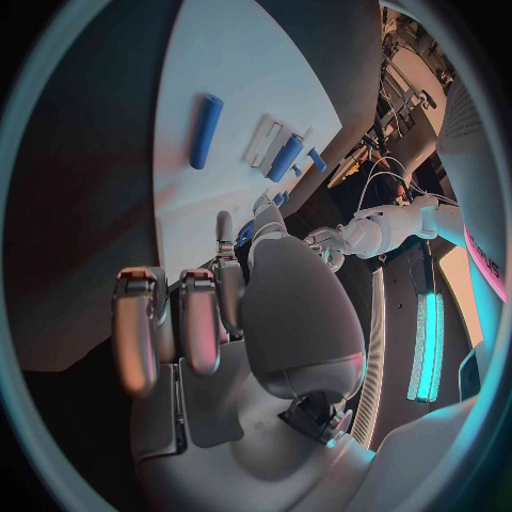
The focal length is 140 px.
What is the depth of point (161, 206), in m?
0.13
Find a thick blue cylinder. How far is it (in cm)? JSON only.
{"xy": [292, 148], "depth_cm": 15.8}
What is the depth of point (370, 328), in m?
1.75
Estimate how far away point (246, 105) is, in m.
0.10
